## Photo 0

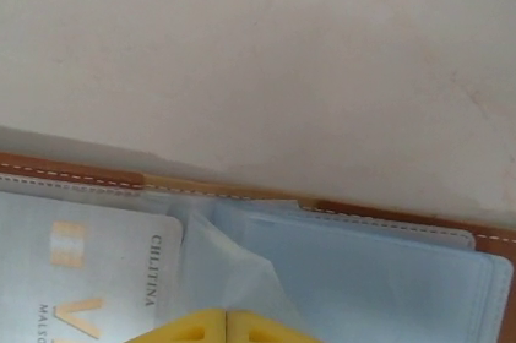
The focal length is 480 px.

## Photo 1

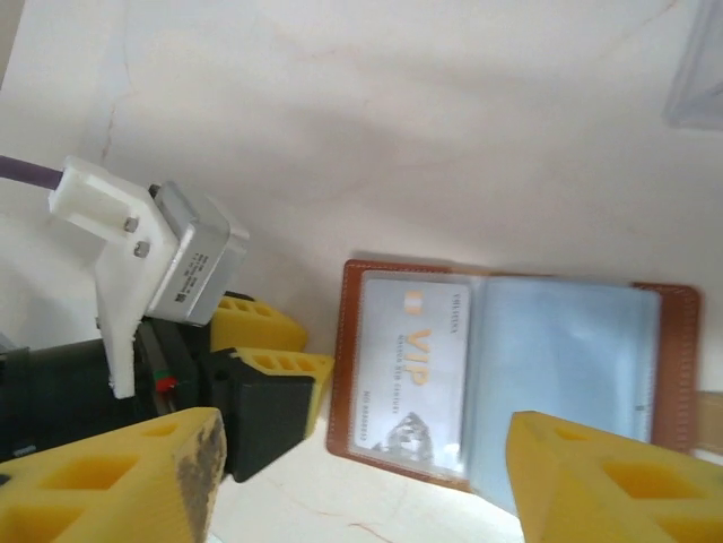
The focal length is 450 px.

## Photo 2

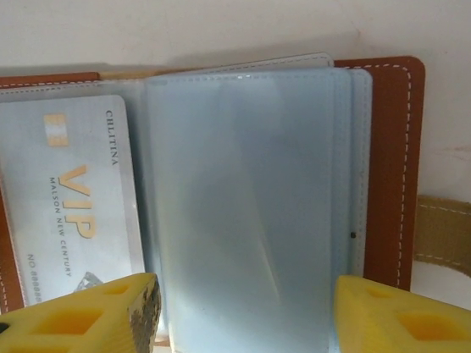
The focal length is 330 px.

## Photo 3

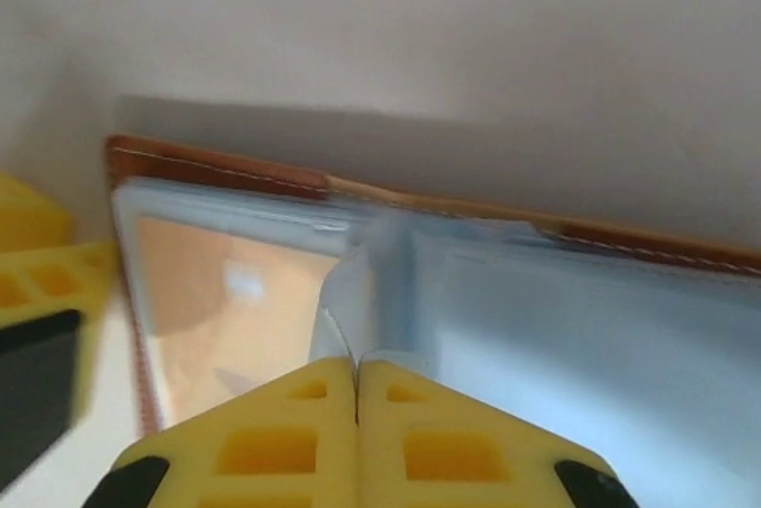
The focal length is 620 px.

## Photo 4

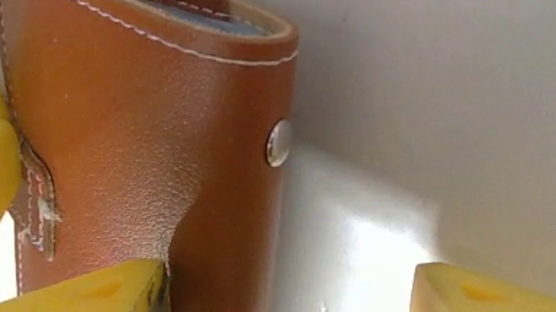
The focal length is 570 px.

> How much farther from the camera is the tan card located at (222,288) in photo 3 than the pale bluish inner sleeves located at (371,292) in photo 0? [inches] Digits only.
0.9
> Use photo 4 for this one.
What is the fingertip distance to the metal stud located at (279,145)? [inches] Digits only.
1.0
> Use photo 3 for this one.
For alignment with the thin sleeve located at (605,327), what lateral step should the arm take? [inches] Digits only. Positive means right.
1.8
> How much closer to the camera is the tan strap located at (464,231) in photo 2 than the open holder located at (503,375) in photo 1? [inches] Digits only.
3.9
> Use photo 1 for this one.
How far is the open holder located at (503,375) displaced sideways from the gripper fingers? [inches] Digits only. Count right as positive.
2.4
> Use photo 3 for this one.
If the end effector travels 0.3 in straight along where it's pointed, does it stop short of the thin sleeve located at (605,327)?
yes
